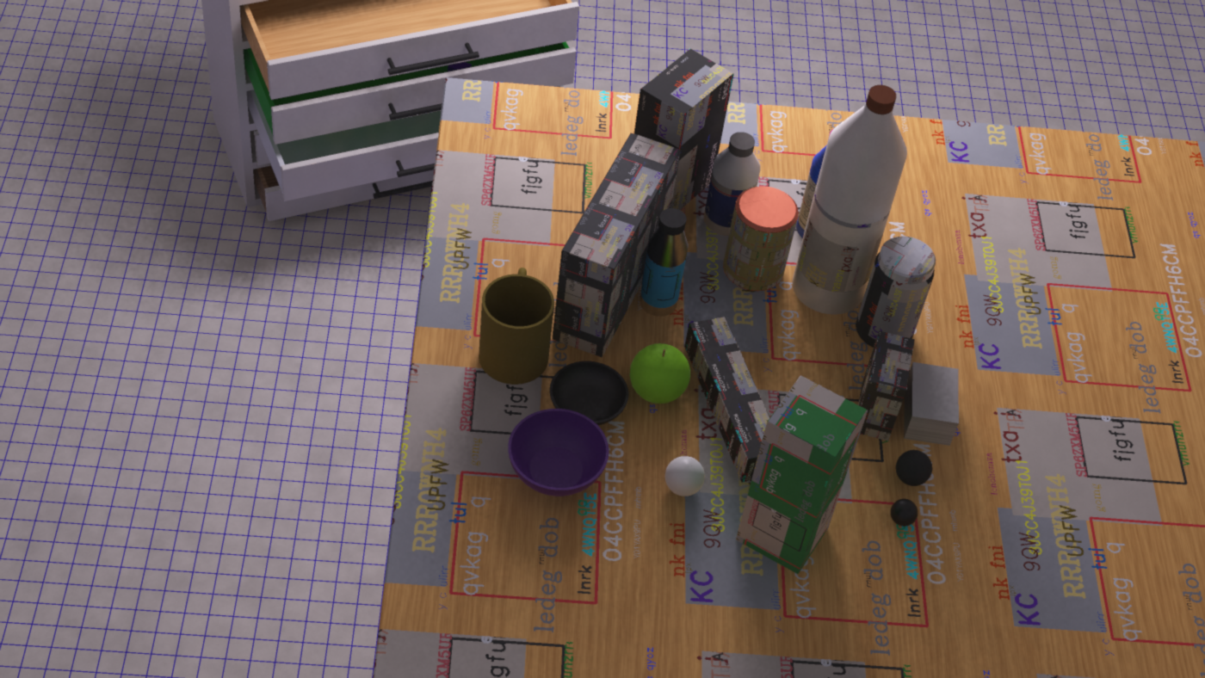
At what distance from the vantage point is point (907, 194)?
7.422 ft

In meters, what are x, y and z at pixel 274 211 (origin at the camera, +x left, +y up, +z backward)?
(0.610, 0.237, -3.318)

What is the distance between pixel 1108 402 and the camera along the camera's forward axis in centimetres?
207.2

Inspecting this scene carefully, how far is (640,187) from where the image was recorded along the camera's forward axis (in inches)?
79.24

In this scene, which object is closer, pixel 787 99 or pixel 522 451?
pixel 522 451

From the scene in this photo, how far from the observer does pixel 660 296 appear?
206.6 cm

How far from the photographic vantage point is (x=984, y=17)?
12.931 feet

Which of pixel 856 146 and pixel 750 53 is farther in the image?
pixel 750 53

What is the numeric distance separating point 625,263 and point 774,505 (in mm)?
332

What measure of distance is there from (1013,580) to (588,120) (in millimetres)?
808

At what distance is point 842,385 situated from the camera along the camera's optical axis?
2.052 m

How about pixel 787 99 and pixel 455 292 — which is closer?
pixel 455 292

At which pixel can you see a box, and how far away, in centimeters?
(613,244), 195.3 centimeters

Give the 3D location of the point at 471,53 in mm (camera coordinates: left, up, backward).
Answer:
(223, 485, -3038)

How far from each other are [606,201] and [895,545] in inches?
19.37

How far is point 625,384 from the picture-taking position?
1.994 metres

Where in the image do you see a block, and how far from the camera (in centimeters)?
(931, 403), 199.2 centimeters

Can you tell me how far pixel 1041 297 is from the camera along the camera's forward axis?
2.169 metres

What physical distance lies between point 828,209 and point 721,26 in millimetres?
1911
